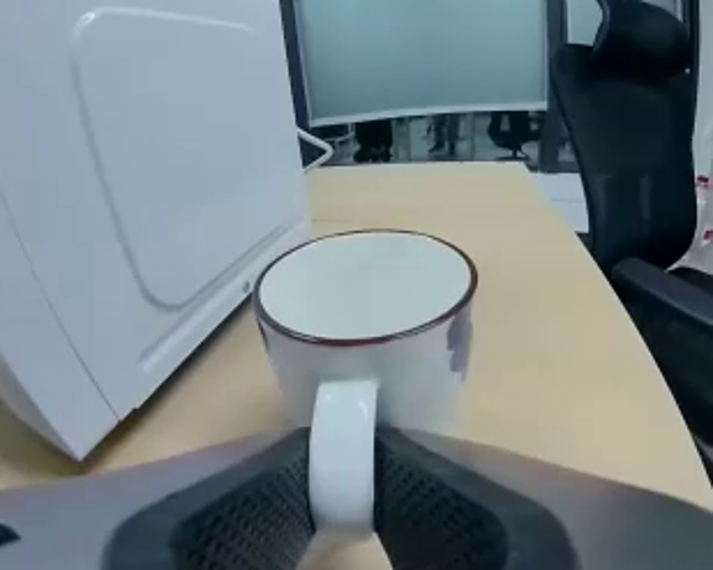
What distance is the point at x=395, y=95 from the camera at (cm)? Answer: 226.3cm.
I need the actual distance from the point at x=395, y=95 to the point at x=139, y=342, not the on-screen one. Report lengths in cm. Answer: 251.8cm.
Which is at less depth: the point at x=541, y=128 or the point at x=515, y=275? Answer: The point at x=515, y=275.
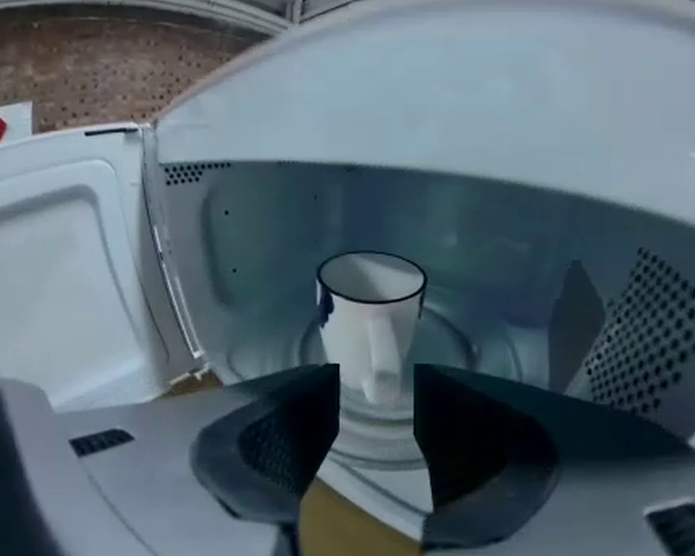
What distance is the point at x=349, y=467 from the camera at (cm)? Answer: 14.8cm.
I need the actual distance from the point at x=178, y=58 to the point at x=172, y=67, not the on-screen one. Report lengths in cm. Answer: 11.1cm.
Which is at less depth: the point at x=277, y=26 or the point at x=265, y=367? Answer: The point at x=265, y=367.
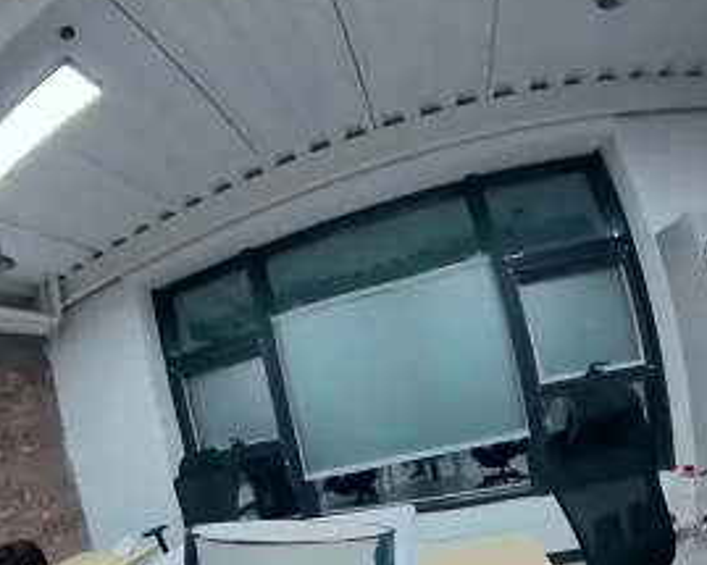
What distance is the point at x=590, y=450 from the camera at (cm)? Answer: 110.3cm.
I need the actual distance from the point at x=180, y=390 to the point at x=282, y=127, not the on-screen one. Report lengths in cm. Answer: 215.2cm.
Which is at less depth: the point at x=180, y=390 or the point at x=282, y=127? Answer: The point at x=282, y=127.
